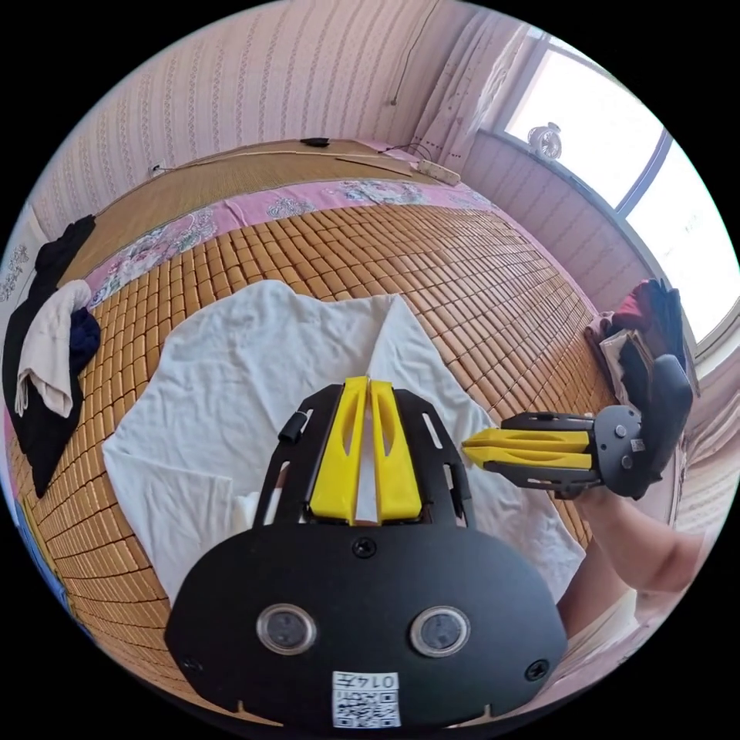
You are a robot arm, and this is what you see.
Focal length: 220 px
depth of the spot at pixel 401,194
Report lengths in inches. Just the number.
19.5

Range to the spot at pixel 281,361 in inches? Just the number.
8.7

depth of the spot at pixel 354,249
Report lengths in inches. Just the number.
12.8

